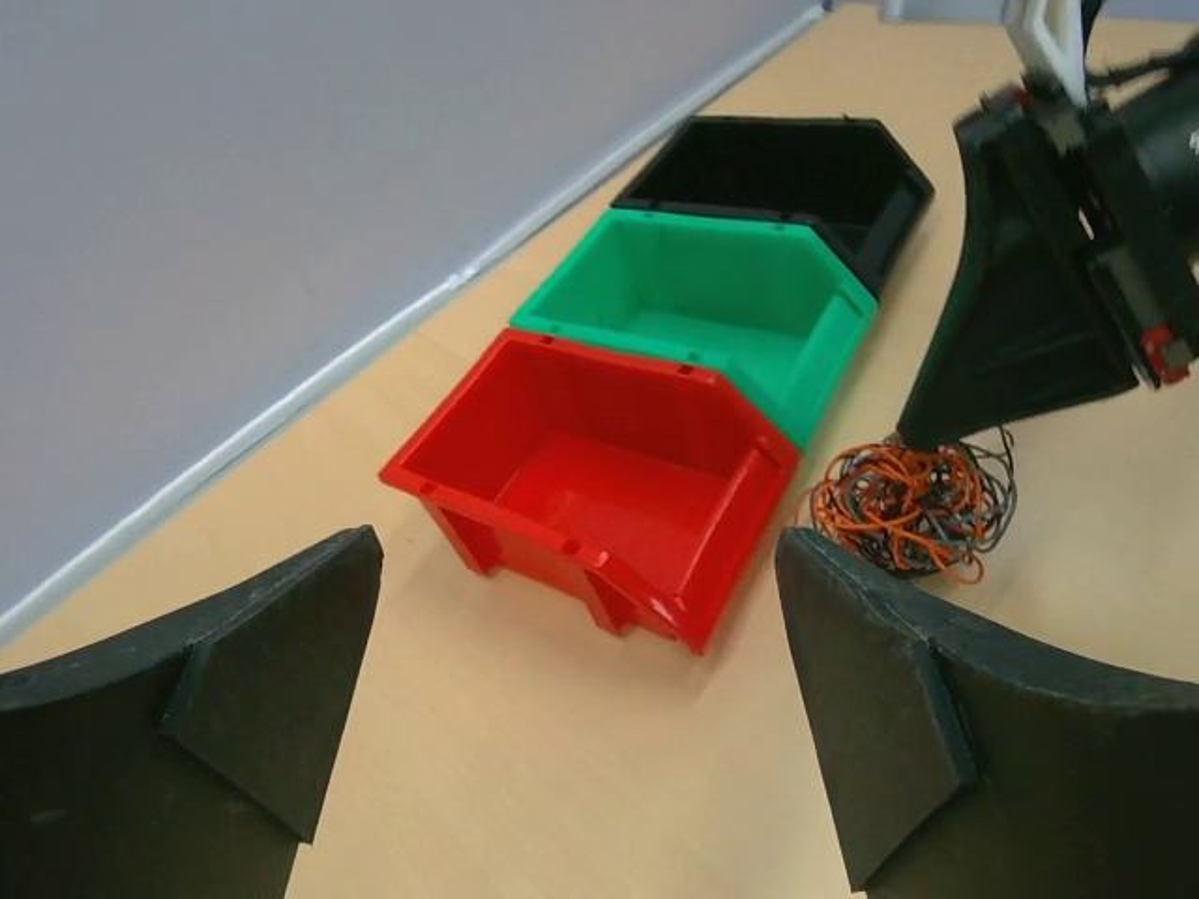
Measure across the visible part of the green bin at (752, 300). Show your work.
Physical size ≈ 18.0 cm
Opposite edges: (581, 242), (850, 357)
Apparent size = √((850 − 581)² + (357 − 242)²) = 293 px
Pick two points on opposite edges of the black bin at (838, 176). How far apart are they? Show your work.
Physical size ≈ 17.9 cm
Opposite edges: (671, 138), (916, 222)
Apparent size = √((916 − 671)² + (222 − 138)²) = 259 px
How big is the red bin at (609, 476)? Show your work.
Physical size ≈ 18.1 cm
Opposite edges: (448, 397), (753, 549)
Apparent size = √((753 − 448)² + (549 − 397)²) = 341 px
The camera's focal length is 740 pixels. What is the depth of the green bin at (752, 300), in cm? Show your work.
Distance from the camera = focal length × physical size ÷ apparent size = 740 × 18.0 ÷ 293 = 45.5 cm
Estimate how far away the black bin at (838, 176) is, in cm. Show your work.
Distance from the camera = focal length × physical size ÷ apparent size = 740 × 17.9 ÷ 259 = 51.1 cm
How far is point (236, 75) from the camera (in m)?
0.465
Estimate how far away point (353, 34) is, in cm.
50.2
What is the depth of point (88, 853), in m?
0.068
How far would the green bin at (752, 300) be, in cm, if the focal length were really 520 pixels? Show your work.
Distance from the camera = focal length × physical size ÷ apparent size = 520 × 18.0 ÷ 293 = 31.9 cm
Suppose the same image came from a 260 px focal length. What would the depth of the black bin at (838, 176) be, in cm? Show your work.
Distance from the camera = focal length × physical size ÷ apparent size = 260 × 17.9 ÷ 259 = 18.0 cm
